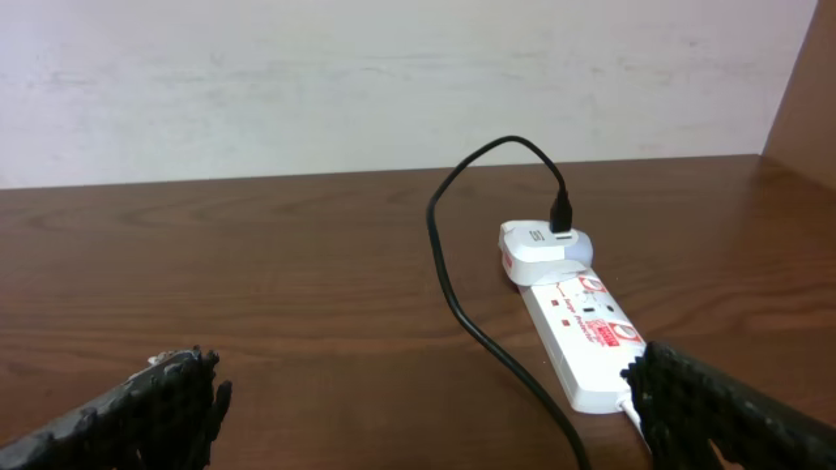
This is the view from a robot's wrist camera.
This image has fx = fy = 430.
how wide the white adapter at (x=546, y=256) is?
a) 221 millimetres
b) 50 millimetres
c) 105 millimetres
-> b)
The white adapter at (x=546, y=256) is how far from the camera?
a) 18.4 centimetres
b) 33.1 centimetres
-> b)
